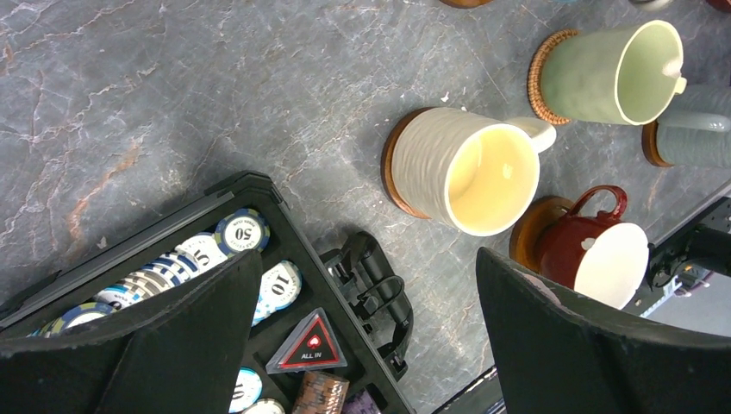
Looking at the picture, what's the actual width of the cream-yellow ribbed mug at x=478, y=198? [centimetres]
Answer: 8.7
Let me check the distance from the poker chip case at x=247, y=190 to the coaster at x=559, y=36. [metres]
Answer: 0.352
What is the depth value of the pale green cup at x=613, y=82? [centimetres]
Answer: 31.2
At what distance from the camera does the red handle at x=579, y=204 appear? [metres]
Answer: 0.419
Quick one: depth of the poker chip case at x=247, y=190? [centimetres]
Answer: 26.1
